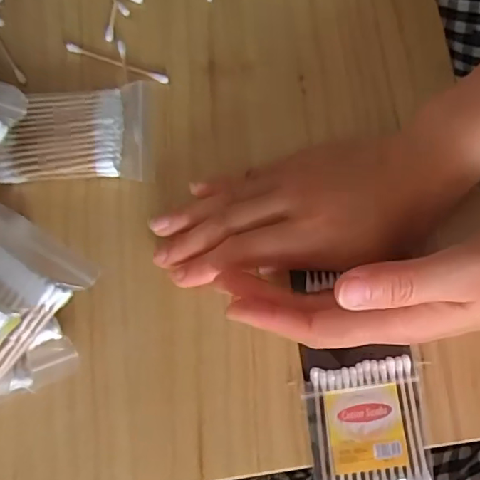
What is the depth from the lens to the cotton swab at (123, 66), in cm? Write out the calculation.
Opposite edges: (65, 46), (169, 81)
True span across the line of sight ≈ 7.2 cm
Apparent span = √((169 − 65)² + (81 − 46)²) = 110 px
Focal length ≈ 510 px
Distance from the camera = focal length × true span ÷ apparent span = 510 × 7.2 ÷ 110 = 33.4 cm
